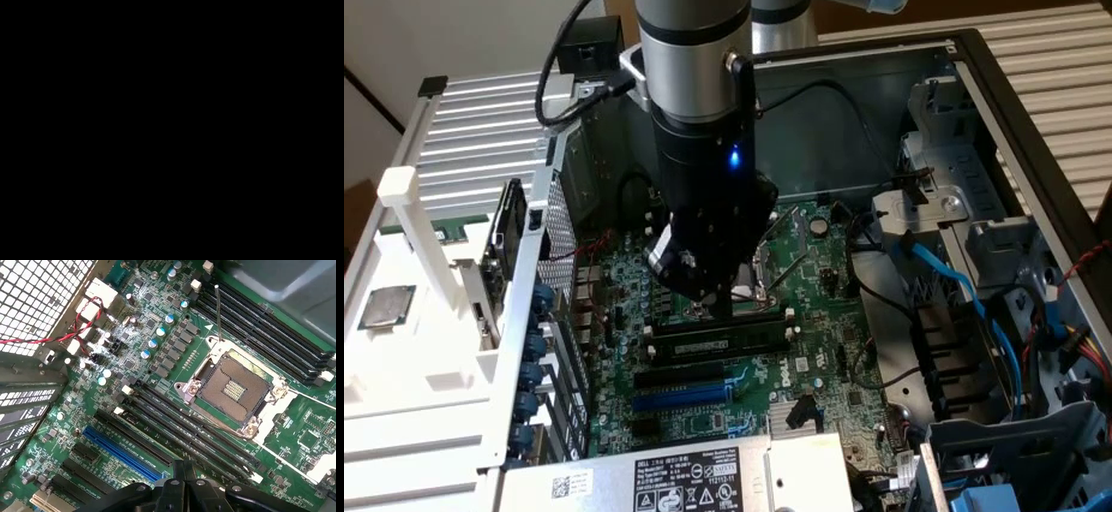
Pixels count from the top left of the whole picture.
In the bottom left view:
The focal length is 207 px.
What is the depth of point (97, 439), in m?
0.20
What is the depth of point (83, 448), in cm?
20.7
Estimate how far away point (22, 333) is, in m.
0.15
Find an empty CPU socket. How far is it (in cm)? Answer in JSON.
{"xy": [233, 389], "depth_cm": 20.8}
